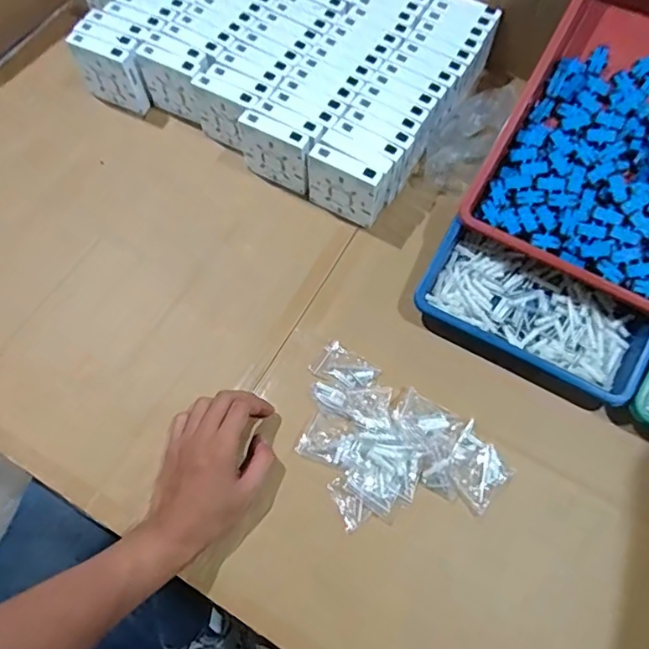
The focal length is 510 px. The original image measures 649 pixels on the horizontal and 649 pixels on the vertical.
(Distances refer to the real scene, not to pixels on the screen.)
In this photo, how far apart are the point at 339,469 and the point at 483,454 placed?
5.72 inches

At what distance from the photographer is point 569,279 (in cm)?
57.3

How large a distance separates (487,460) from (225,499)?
25.7cm

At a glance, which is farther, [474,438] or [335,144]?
[335,144]

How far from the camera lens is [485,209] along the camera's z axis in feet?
1.89

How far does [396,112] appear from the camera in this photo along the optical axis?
1.975ft

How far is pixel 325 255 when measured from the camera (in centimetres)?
62.4

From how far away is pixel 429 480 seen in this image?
0.51m

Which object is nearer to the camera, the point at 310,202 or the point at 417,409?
the point at 417,409

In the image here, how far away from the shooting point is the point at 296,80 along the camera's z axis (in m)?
0.63

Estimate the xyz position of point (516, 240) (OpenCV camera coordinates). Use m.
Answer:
(0.213, -0.093, 0.568)

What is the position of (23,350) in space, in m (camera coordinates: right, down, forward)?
(-0.336, 0.029, 0.574)

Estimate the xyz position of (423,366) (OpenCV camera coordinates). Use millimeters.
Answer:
(110, 46, 574)

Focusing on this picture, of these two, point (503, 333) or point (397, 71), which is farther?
point (397, 71)

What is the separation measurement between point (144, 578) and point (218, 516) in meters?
0.08

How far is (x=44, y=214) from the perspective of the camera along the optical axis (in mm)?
630

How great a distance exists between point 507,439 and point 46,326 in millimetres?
526

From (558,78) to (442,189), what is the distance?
17.2 centimetres

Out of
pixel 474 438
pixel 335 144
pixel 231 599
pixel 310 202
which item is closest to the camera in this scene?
pixel 231 599

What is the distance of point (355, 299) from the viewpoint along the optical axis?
0.60 metres

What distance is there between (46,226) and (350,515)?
48.9 centimetres

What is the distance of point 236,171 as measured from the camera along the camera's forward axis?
2.270 ft

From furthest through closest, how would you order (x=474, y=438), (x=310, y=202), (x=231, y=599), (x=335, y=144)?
(x=310, y=202) → (x=335, y=144) → (x=474, y=438) → (x=231, y=599)
